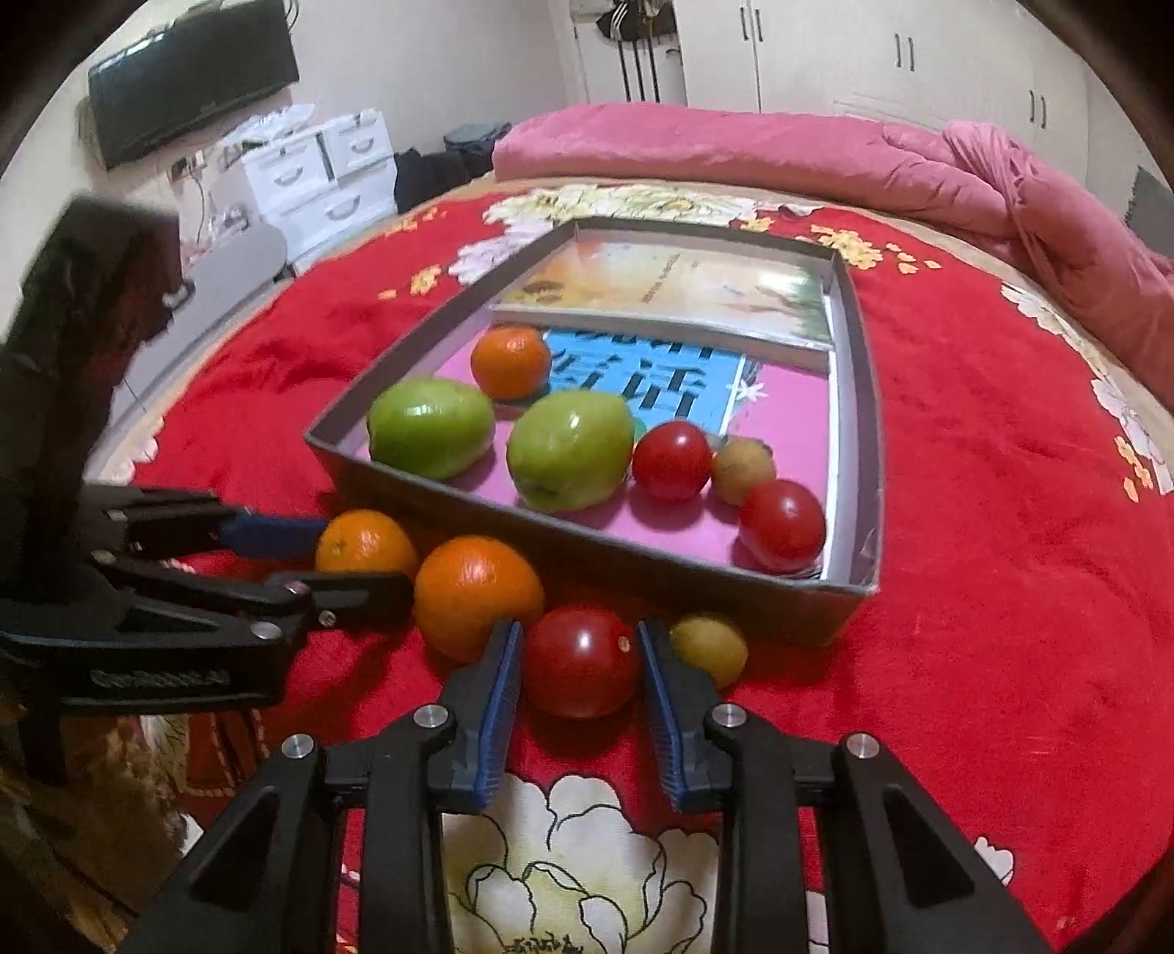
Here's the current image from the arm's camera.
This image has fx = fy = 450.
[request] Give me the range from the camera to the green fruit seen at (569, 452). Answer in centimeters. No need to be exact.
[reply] 14 cm.
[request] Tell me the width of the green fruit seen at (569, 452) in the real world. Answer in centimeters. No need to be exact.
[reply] 4 cm.
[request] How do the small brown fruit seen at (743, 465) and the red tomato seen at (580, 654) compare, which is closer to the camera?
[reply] The red tomato.
